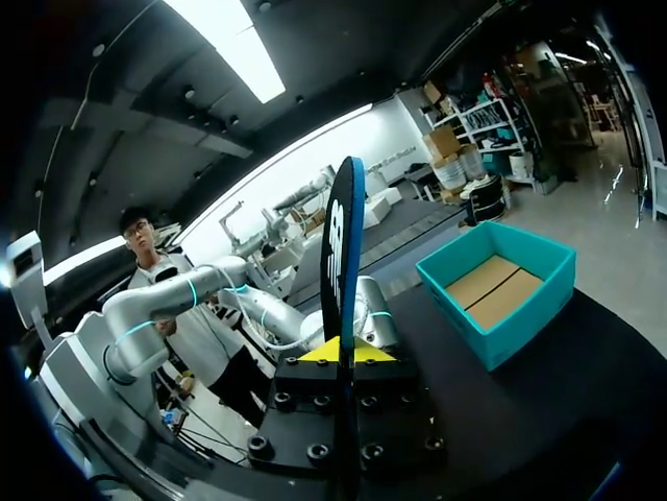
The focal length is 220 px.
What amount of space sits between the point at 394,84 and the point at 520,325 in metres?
5.311

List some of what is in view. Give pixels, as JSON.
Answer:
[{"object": "insole", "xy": [339, 262]}]

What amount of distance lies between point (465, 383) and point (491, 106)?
3.430 meters

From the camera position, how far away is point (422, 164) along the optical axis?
164.31 inches

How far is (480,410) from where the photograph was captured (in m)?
0.285

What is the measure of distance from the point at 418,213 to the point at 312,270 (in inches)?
37.00

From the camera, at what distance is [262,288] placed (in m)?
2.049

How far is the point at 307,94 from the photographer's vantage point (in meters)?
3.576

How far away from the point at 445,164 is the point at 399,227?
4.538ft

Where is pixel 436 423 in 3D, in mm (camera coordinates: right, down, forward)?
(176, 332, 319)

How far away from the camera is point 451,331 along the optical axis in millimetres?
514

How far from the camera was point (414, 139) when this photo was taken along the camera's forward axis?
4.188m

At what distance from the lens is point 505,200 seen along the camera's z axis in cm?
130.9

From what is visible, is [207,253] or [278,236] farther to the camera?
[207,253]

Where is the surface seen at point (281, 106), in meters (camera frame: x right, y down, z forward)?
(-1.348, -3.059, 3.561)

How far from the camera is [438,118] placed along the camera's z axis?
378.0cm

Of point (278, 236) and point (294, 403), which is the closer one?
point (294, 403)

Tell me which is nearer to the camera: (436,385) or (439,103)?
(436,385)
